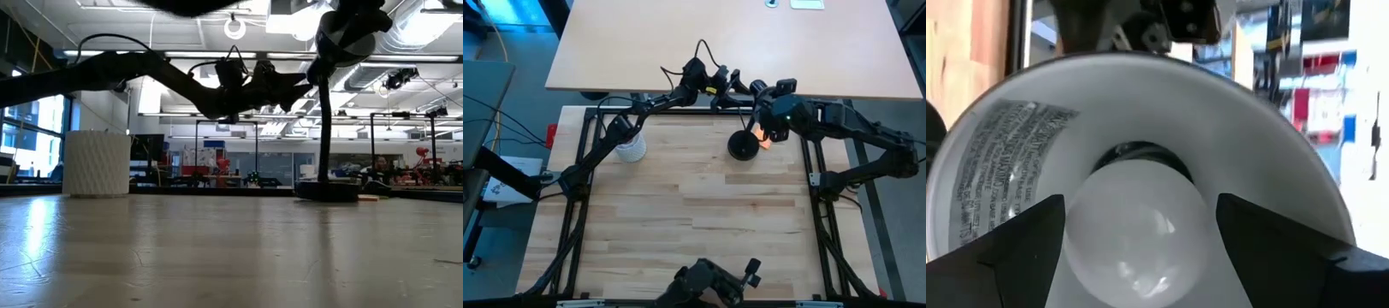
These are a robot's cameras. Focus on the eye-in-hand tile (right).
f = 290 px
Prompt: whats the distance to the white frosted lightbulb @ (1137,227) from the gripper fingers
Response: 1.0 cm

